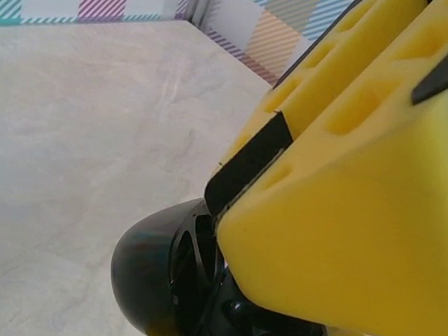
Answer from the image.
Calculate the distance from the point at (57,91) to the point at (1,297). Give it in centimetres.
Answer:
I get 26.3 cm.
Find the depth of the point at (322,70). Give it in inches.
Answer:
3.3 in, roughly.
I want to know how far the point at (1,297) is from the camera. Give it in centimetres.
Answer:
I'd say 30.3 cm.
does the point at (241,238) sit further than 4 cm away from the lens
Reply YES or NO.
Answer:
YES
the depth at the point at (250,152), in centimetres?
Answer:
Looks like 8.2 cm.
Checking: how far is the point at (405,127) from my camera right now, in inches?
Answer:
About 1.7 in.
